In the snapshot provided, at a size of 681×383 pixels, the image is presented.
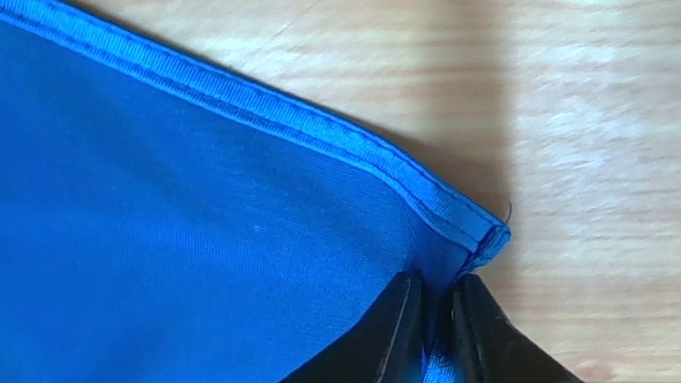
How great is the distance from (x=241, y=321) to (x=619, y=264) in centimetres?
9.0

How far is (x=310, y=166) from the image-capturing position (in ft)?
0.471

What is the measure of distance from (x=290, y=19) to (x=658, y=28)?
0.075 meters

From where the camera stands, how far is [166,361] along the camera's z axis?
0.167 meters

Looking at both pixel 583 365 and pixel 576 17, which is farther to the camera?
pixel 583 365

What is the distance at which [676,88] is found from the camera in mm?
127

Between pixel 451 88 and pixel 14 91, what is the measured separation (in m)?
0.093

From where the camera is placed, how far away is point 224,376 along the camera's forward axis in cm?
16.7

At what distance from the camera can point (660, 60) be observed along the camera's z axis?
126 millimetres

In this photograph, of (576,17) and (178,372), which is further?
(178,372)

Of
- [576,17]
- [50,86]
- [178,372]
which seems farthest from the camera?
[178,372]

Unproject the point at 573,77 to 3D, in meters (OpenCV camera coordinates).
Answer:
(0.048, -0.024, 0.130)

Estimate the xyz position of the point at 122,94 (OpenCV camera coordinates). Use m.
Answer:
(-0.045, -0.020, 0.146)

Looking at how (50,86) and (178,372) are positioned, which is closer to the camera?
(50,86)

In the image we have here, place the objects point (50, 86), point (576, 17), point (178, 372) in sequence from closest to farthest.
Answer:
1. point (576, 17)
2. point (50, 86)
3. point (178, 372)

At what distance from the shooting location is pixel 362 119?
140 mm

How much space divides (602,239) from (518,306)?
0.025m

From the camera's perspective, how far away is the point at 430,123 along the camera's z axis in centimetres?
13.8

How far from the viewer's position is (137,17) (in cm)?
14.1

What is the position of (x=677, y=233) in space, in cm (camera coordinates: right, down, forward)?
(7.6, 0.9, 13.6)

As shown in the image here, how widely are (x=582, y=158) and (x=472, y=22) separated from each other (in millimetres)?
37

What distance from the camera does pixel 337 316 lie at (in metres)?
0.155

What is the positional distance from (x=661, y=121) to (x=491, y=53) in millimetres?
39
